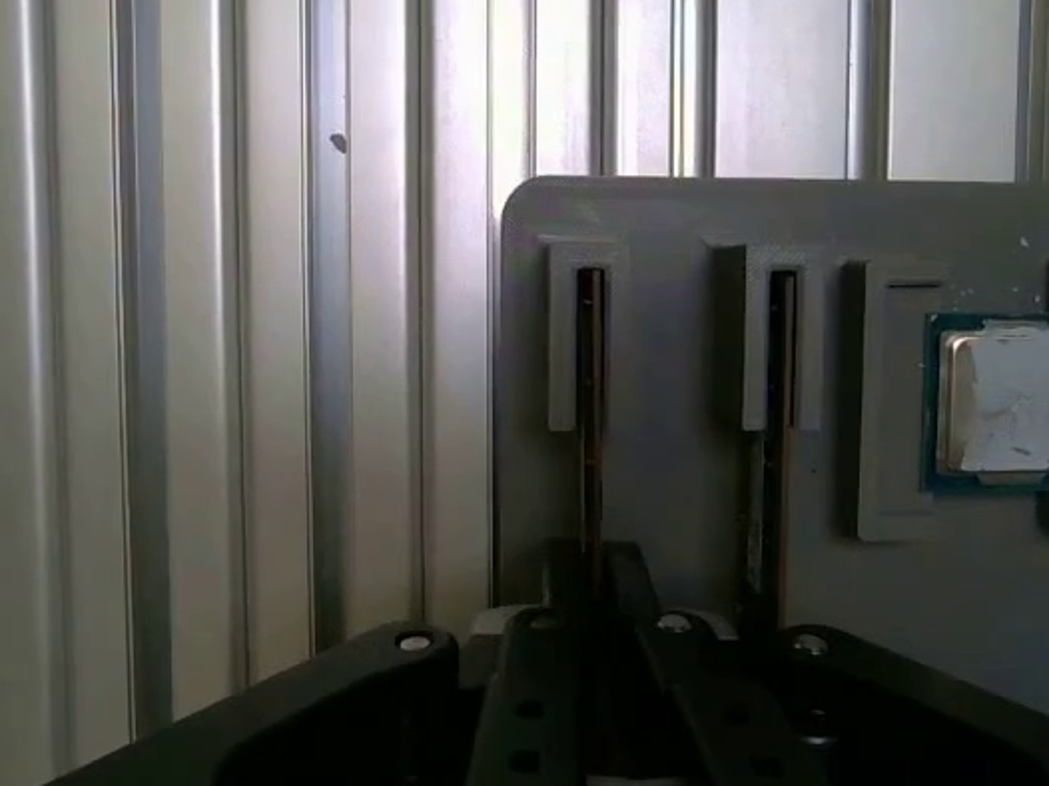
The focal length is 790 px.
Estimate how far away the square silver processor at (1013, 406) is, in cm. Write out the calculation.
Real size ≈ 3.2 cm
Edge pixels: (1011, 476), (1017, 321)
Size in the image = √((1017 − 1011)² + (476 − 321)²) = 155 px
Depth = focal length × real size / size in the image = 790 × 3.2 / 155 = 16.3 cm
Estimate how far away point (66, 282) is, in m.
0.17
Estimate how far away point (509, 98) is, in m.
0.17
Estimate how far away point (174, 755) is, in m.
0.08
